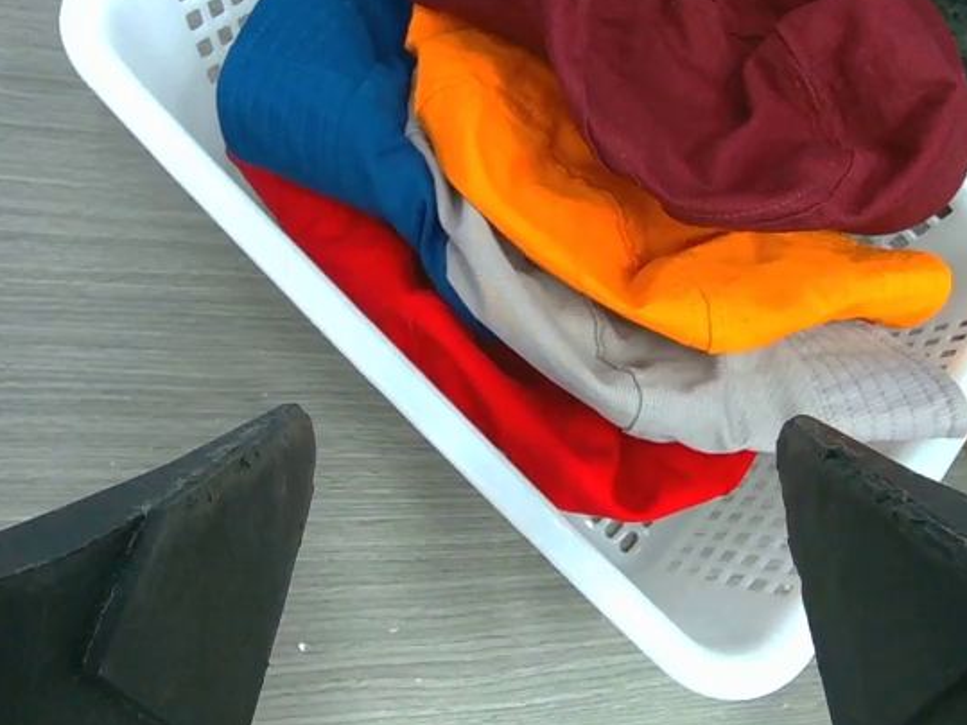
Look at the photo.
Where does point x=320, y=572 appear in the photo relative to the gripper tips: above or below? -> below
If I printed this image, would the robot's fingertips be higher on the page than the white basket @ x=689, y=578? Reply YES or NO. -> YES
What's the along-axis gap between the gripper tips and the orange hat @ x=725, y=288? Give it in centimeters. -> ~11 centimeters
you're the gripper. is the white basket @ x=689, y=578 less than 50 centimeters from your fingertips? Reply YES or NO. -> YES
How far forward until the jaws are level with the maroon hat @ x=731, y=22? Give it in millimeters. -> ~214 millimeters
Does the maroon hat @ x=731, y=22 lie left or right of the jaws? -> right
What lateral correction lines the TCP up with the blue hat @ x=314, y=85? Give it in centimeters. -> left 8 centimeters
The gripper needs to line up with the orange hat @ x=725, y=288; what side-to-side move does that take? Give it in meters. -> right 0.07 meters
